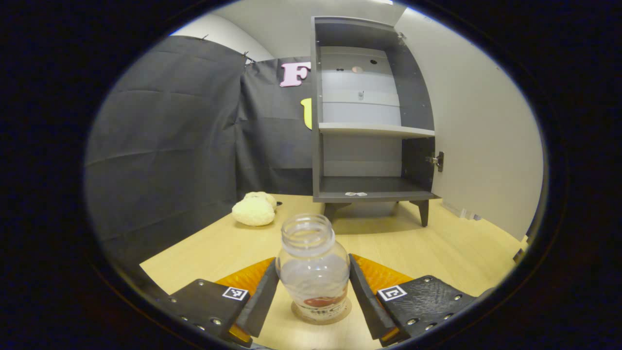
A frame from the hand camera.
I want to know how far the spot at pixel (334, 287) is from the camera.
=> 10 centimeters from the camera.
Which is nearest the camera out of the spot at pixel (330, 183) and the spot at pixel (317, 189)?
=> Pretty sure it's the spot at pixel (317, 189).
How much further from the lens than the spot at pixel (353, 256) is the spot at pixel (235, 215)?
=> Just about 33 centimeters.
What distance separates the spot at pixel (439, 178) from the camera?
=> I'd say 31 centimeters.
